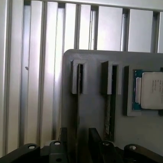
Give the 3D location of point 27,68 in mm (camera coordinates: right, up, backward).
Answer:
(-65, 16, -177)

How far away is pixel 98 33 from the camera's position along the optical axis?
18.9 centimetres

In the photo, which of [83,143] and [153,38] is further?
[153,38]

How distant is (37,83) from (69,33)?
0.233 ft

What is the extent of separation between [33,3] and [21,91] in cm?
10.6

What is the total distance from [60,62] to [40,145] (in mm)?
105

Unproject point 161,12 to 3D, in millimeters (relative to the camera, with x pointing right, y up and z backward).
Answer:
(101, 88, -204)

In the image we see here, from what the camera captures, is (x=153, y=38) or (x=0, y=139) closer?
(x=0, y=139)

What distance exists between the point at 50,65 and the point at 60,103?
48 millimetres

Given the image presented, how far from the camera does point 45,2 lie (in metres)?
0.18

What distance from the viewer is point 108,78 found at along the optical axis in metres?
0.16

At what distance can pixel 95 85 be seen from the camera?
0.18 meters

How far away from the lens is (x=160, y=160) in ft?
0.29

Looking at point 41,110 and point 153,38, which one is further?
point 153,38

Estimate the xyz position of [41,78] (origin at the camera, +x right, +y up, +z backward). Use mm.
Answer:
(-48, 4, -179)

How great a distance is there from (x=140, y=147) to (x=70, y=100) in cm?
9.2

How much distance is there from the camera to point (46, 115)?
0.589 ft

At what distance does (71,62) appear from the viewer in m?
0.17

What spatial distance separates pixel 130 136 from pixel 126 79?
0.232 ft

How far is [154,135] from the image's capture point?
0.19 m

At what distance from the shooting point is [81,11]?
186 mm
